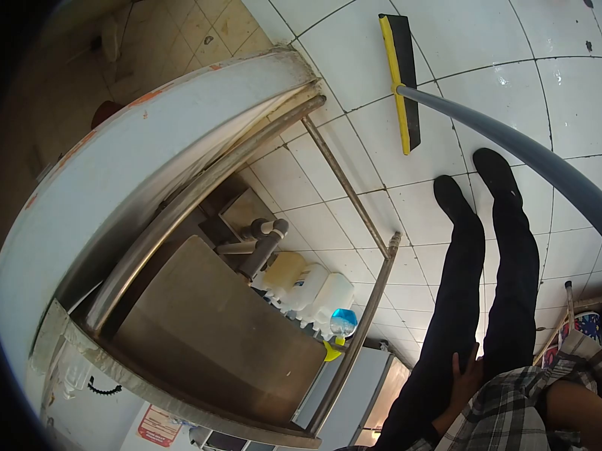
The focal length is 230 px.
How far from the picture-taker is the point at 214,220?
1404mm

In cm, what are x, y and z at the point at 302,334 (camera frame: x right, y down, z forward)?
(-0.4, 28.0, 54.6)

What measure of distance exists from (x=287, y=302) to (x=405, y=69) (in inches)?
51.86

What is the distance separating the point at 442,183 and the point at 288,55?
613mm

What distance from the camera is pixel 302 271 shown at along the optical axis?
1.375 m

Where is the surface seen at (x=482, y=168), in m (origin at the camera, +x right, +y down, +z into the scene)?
(0.502, -0.163, 0.484)

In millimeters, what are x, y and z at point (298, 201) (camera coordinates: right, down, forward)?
(-14, -109, 1061)

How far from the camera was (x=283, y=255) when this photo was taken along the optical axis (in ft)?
4.856

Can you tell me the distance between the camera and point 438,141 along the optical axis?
1.789 feet

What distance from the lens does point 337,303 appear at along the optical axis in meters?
1.291

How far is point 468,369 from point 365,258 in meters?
0.835

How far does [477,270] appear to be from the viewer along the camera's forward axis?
0.478 m

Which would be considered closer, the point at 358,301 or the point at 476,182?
the point at 476,182

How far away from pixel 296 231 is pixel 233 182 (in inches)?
17.67

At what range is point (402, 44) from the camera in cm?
38.1

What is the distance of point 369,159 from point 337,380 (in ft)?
2.287

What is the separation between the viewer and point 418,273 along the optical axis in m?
0.962

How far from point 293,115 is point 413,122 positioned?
313 millimetres

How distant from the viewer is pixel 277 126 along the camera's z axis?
490mm
